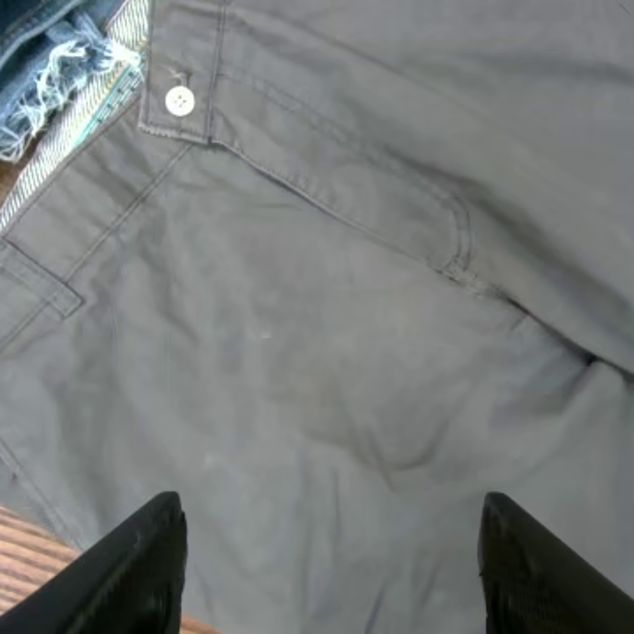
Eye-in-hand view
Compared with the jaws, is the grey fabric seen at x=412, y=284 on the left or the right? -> right
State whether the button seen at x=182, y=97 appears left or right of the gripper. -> left
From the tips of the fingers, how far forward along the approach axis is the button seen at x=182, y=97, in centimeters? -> 25.9 cm
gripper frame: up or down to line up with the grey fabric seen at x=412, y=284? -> down
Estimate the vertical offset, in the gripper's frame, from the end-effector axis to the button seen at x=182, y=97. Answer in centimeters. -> up by 4.4 cm
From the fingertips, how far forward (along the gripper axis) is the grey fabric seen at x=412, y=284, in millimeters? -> 246 mm
